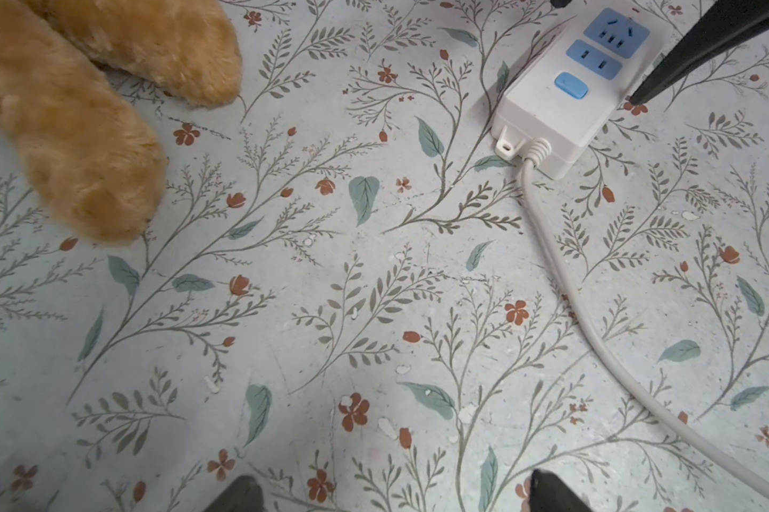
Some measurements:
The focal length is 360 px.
> If a finger tracing straight across the picture must touch the blue switch located at x=566, y=82 before the brown plush located at x=14, y=33, does it start from the left or right?
Right.
> In the camera view, does sliding the blue switch located at x=566, y=82 away from the brown plush located at x=14, y=33 mean moving it left or right?
Right.
